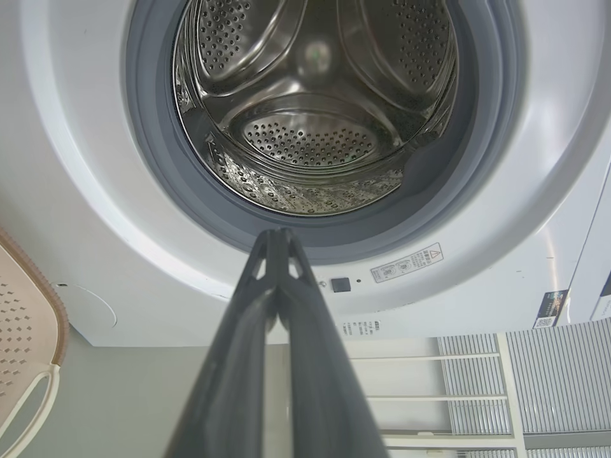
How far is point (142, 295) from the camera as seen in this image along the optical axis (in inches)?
16.69

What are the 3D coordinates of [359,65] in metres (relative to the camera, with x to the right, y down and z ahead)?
(0.102, -0.308, 0.588)

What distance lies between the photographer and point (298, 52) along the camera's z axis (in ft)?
1.912

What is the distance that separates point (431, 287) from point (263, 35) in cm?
52.1

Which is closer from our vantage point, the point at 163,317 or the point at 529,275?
the point at 529,275

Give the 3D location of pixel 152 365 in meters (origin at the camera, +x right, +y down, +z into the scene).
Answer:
(-0.359, 0.321, 0.719)

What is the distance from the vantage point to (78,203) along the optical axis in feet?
1.103

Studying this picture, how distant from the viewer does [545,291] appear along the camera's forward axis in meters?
0.366

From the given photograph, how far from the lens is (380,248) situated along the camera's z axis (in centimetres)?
36.6

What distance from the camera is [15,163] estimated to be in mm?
308

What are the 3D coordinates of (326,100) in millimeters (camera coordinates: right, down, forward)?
(43, -261, 637)

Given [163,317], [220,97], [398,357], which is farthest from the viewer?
[398,357]

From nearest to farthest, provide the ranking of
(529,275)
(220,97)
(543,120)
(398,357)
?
(543,120)
(529,275)
(220,97)
(398,357)

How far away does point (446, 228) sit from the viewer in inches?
13.55

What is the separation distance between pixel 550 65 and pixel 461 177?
0.107 m

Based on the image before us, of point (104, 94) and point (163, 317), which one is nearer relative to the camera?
point (104, 94)

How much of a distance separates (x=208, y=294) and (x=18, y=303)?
22.9cm

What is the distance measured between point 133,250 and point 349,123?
19.36 inches

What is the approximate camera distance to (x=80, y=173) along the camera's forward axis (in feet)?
1.051

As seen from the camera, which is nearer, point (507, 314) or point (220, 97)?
point (507, 314)

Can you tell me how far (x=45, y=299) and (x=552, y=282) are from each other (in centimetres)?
58.3

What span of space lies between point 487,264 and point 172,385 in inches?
30.33

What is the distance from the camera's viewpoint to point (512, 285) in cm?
36.2
